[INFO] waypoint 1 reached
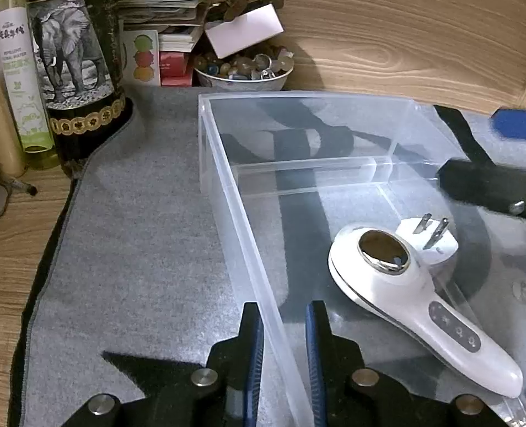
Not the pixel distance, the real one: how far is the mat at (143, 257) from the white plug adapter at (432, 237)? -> Somewhere around 18.5 centimeters.
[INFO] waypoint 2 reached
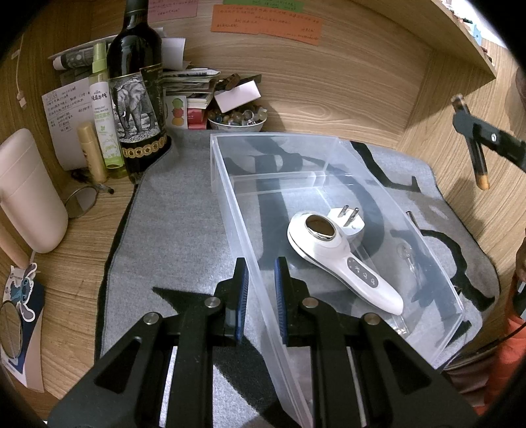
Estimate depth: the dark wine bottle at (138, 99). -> Depth: 16.7 centimeters.
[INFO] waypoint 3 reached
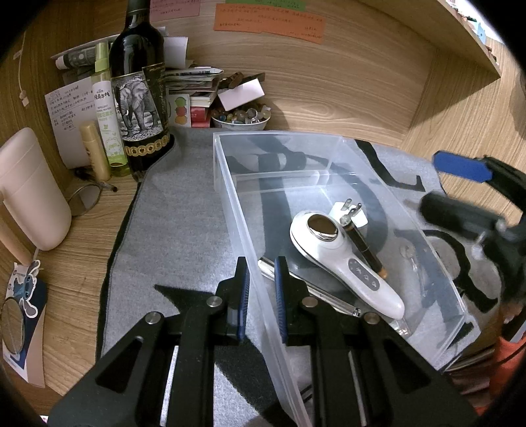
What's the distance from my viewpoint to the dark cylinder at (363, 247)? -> The camera is 17.6 centimeters from the dark cylinder at (363, 247).
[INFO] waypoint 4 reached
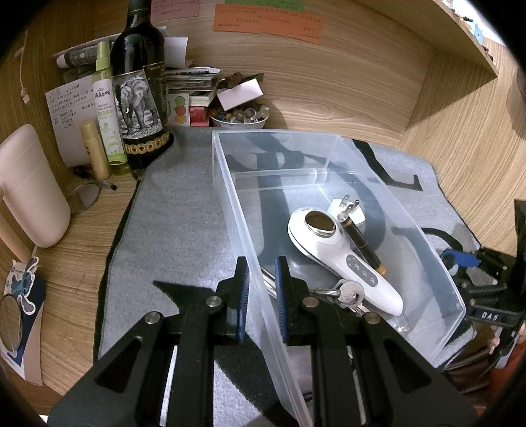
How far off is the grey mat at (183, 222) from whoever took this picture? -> Its depth is about 20.9 centimeters.
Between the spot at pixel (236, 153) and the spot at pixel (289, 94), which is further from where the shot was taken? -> Looks like the spot at pixel (289, 94).
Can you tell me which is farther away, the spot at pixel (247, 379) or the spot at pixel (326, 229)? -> I'd go with the spot at pixel (326, 229).
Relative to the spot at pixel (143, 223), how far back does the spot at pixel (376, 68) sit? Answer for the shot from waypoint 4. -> About 12.5 centimeters.
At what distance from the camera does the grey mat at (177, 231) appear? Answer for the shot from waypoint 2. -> The depth is 20.3 centimeters.
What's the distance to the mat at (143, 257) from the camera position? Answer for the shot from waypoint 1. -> Looks like 20.8 centimeters.
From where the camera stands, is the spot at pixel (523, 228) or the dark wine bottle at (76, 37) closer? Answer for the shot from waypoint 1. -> The dark wine bottle at (76, 37) is closer to the camera.
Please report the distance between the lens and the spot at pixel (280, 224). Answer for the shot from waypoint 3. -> Estimated at 22.5 centimeters.
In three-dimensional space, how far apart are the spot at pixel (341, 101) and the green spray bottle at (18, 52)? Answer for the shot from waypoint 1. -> Looks like 25.9 centimeters.
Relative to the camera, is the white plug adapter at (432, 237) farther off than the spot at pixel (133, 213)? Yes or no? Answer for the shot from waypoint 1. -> No
